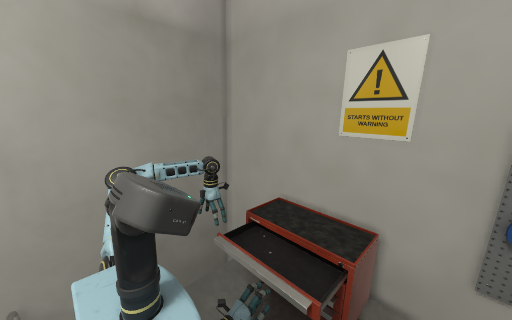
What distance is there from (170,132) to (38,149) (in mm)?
630

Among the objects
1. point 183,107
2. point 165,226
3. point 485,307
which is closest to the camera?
point 165,226

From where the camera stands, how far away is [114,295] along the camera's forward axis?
0.391m

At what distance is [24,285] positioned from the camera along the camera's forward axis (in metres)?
1.015

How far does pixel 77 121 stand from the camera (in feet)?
3.452

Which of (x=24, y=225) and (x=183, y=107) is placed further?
(x=183, y=107)

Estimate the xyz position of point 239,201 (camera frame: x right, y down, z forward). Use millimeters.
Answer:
(-138, 347, 1728)

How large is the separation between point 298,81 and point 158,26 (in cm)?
90.2

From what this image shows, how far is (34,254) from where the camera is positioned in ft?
3.351

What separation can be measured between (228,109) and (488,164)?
1.463 meters

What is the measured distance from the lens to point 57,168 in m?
1.029

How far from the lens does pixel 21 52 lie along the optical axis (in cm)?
88.7

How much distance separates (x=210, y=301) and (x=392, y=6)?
1.532 meters

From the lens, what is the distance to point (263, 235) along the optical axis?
1.100 metres

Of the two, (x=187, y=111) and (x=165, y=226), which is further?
(x=187, y=111)

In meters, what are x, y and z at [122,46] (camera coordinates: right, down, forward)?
(-0.732, -0.623, 1.132)

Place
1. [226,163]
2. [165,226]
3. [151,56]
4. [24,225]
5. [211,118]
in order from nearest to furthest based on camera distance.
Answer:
[165,226] → [24,225] → [151,56] → [211,118] → [226,163]

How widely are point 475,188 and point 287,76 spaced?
980 millimetres

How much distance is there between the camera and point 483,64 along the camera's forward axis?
686mm

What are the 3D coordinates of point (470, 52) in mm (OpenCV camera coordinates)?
(731, -366, 703)

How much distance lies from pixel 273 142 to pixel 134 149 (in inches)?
34.15

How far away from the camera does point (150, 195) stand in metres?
0.283
